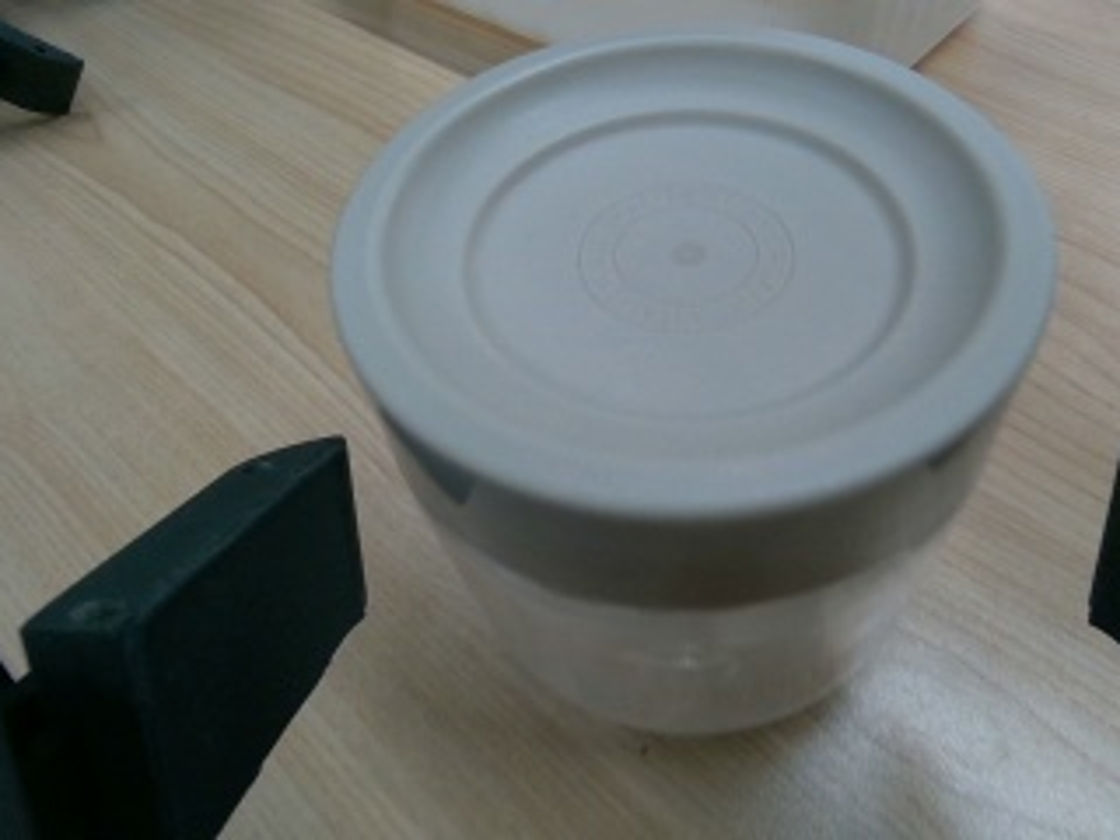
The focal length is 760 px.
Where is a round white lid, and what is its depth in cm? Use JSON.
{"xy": [698, 243], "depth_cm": 9.1}
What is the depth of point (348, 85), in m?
0.264
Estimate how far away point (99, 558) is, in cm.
16.0
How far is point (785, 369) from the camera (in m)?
0.079
